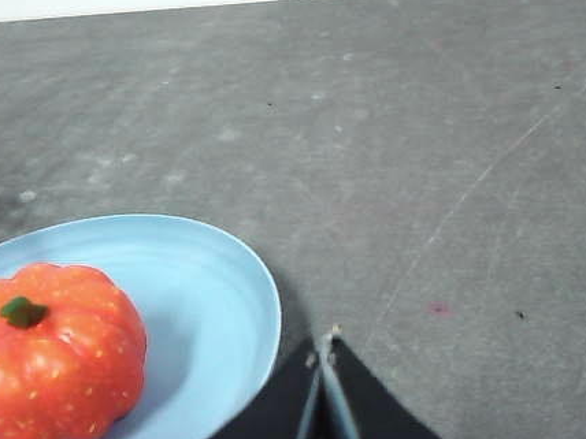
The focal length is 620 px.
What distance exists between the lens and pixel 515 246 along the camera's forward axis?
1.050 feet

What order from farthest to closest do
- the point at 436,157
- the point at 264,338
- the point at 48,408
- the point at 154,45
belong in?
the point at 154,45, the point at 436,157, the point at 264,338, the point at 48,408

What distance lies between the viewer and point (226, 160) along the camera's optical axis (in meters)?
0.440

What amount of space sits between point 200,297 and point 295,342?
0.059m

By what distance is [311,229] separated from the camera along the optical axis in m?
0.360

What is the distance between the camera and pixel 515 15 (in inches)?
23.54

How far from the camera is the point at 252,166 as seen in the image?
1.409 ft

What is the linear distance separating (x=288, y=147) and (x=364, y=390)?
0.353 m

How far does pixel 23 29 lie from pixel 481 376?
2.387 ft

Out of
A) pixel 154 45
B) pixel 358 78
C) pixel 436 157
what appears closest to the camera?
pixel 436 157

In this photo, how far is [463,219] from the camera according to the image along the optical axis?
13.60 inches

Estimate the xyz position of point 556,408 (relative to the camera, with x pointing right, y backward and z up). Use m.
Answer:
(0.104, -0.239, -0.075)

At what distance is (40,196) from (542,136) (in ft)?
1.124

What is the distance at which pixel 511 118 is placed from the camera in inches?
17.03

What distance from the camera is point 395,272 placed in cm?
31.9

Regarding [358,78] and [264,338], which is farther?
[358,78]

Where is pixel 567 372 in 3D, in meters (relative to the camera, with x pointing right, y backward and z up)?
(0.114, -0.251, -0.064)

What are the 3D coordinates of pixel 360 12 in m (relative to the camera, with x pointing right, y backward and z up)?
(0.073, -0.668, 0.223)

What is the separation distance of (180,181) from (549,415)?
0.278 m

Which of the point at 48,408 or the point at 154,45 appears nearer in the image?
the point at 48,408

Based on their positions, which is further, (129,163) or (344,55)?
(344,55)

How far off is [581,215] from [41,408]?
27.9cm

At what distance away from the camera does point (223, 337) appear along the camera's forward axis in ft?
0.964
